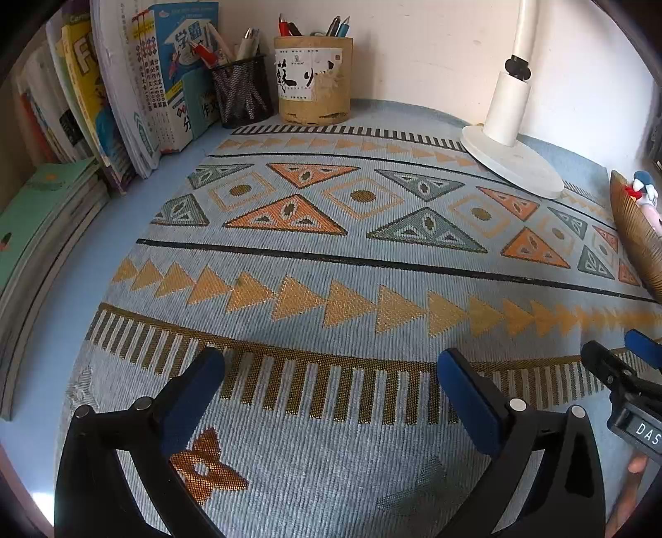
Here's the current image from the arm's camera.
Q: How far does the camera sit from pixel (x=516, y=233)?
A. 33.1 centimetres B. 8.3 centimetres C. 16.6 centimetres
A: C
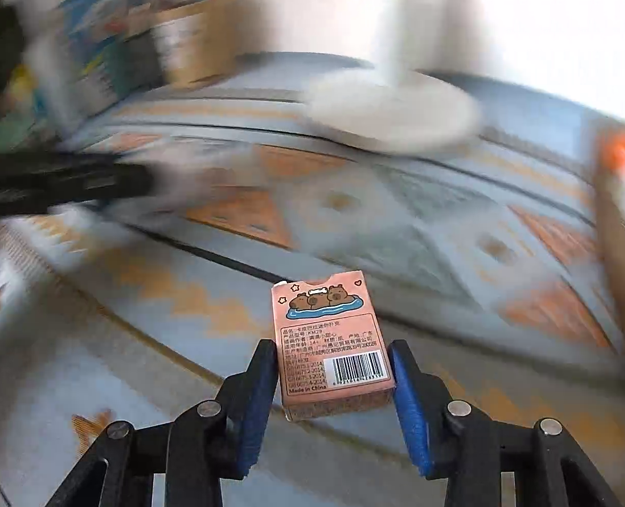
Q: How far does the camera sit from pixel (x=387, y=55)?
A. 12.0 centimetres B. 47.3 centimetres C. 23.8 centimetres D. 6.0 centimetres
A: C
